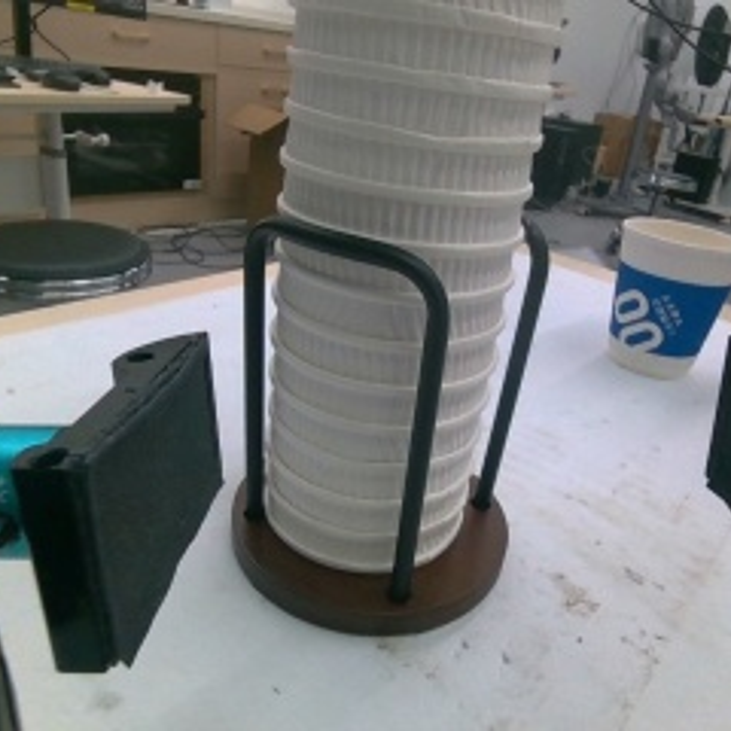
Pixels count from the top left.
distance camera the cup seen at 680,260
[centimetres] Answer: roughly 40.1 cm
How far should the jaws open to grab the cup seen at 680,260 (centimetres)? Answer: roughly 6.3 cm
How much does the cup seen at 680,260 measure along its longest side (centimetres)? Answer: roughly 10.8 cm
